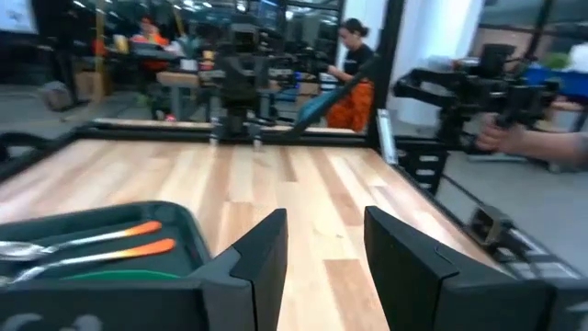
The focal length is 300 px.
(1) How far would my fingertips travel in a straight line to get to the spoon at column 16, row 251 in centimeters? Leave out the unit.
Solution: 39.1
